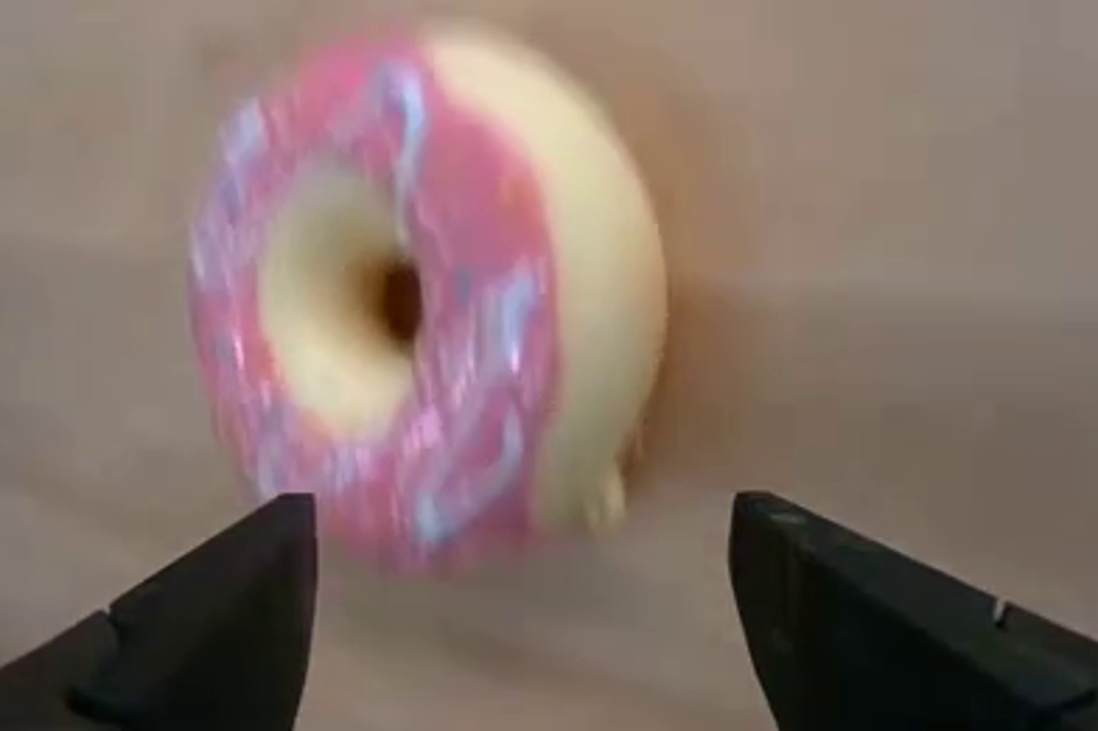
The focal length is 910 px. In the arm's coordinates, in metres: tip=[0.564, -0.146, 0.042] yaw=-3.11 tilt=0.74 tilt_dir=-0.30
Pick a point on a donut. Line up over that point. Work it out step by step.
Donut: pixel (429, 256)
Spot straight below the gripper: (634, 487)
Error right in the picture ≈ -0.024 m
Error up in the picture ≈ 0.032 m
Picture right, in the arm's axes = (cos(yaw), sin(yaw)) = (cos(-3.11), sin(-3.11)) = (-1.000, -0.032)
Picture up, in the arm's axes = (-sin(yaw), cos(yaw)) = (0.032, -1.000)
Move = error right · picture right + error up · picture up = -0.024 · (-1.000, -0.032) + 0.032 · (0.032, -1.000) = (0.025, -0.031) m
Goal = tip + move = (0.564, -0.146) + (0.025, -0.031) = (0.589, -0.177) m
Length of the move = √(0.025² + (-0.031)²) = 0.040 m
Lined up already (within 0.02 m)? 0.040 ≥ 0.02, so no
